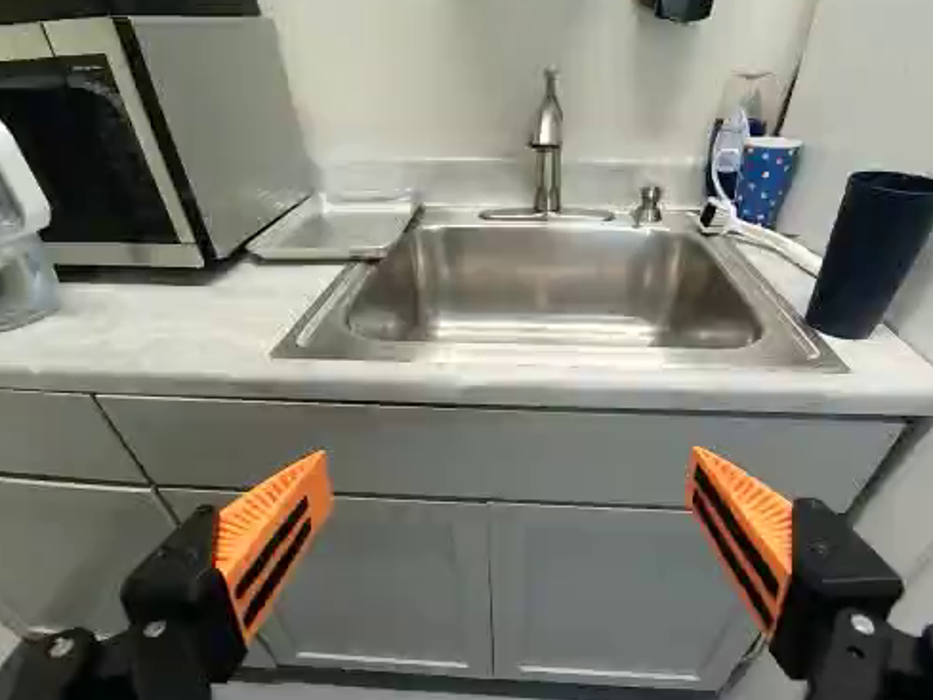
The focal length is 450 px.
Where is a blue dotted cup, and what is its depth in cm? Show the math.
Location: (767, 163)
Edge pixels: (740, 172), (790, 185)
Size in pixels = sqrt((790 - 740)^2 + (185 - 172)^2) = 52 px
Actual size: about 8.5 cm
Depth = focal length * actual size / size in pixels = 450 * 8.5 / 52 = 73.6 cm
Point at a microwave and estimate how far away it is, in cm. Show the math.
Location: (153, 124)
Edge pixels: (95, 18), (95, 266)
Size in pixels = 266 - 18 = 248 px
Actual size: about 32.2 cm
Depth = focal length * actual size / size in pixels = 450 * 32.2 / 248 = 58.4 cm
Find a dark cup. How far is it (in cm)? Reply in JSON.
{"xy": [891, 210], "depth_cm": 43.7}
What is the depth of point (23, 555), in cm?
76.1
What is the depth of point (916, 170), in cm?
50.9
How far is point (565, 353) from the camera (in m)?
0.513
